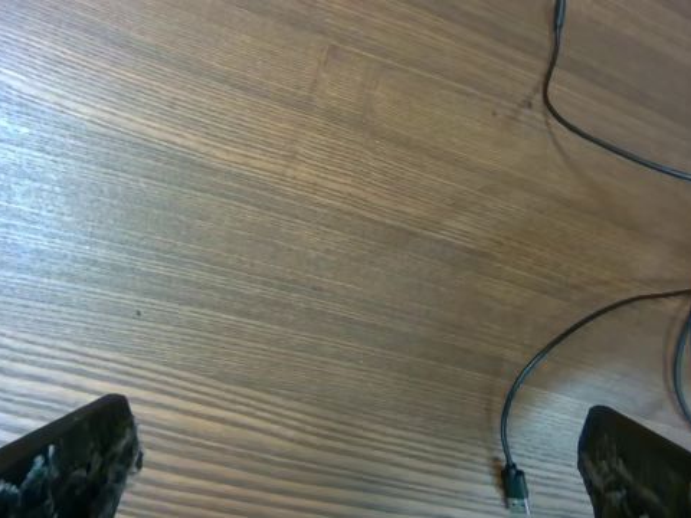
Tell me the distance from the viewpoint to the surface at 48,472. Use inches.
Looks like 2.8 in.
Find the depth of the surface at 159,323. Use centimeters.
Looks like 26.7 cm.
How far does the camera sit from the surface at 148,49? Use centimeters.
Looks like 27.9 cm.
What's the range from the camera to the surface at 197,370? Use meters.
It's roughly 0.269 m from the lens.
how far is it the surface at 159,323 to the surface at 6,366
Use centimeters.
It comes to 7.7 cm.
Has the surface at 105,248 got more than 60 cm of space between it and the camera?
no
